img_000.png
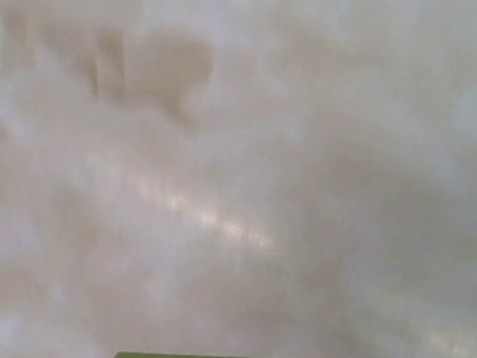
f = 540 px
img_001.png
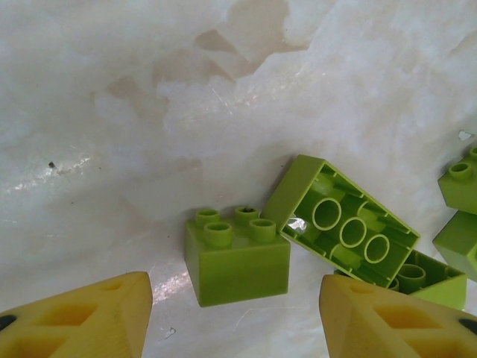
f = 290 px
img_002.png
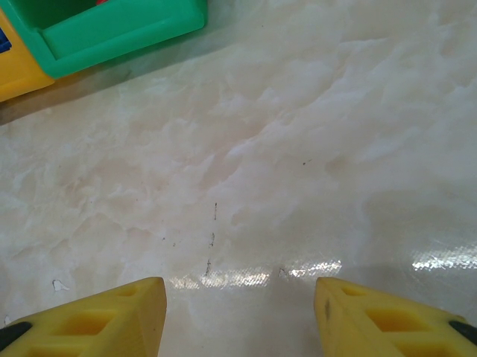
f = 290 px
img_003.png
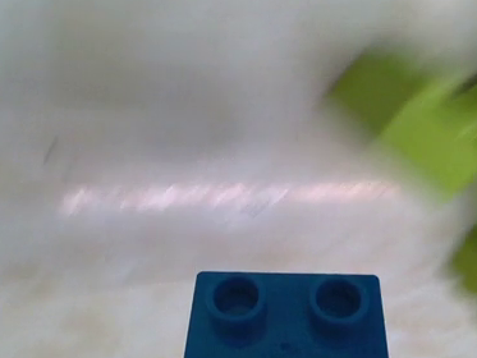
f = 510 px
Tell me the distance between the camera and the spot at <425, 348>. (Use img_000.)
Approx. 14.8 centimeters.
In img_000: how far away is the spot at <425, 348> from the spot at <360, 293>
Approx. 2.2 centimeters.
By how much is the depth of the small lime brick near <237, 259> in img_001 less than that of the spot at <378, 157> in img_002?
4.2 centimeters.
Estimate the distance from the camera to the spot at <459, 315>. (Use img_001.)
Approx. 6.6 centimeters.
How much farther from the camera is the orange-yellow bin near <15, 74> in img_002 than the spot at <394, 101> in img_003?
9.4 centimeters.
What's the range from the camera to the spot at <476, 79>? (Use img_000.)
Approx. 15.5 centimeters.
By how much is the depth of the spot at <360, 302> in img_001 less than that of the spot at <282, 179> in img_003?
7.9 centimeters.
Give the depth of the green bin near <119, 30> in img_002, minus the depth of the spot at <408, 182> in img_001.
2.5 centimeters.
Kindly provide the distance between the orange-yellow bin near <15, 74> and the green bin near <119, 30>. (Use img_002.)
Approx. 9.6 centimeters.
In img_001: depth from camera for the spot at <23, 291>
Approx. 10.4 centimeters.
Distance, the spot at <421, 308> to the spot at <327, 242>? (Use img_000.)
Approx. 3.1 centimeters.
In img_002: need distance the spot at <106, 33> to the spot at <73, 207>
Approx. 11.8 centimeters.
